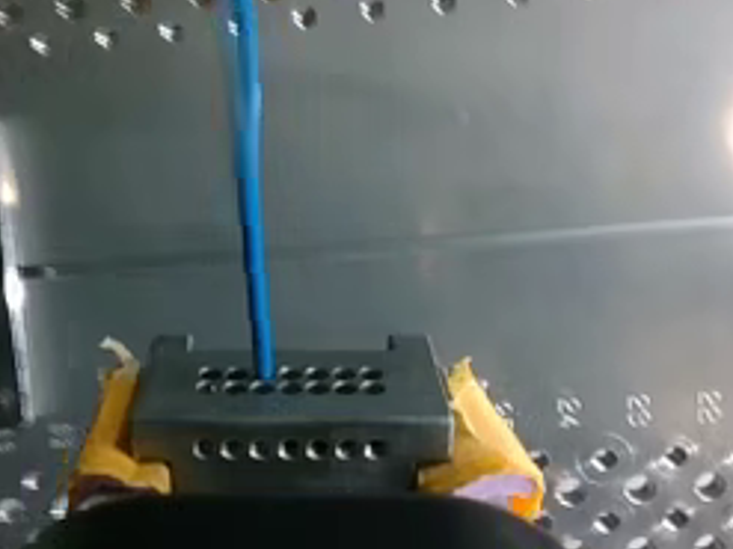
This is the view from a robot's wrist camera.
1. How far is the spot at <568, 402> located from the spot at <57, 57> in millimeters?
around 187 millimeters
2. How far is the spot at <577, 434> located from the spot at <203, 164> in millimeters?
around 140 millimeters
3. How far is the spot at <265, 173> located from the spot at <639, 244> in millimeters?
around 111 millimeters
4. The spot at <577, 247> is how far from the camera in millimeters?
around 270 millimeters
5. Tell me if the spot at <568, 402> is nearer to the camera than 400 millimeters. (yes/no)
yes
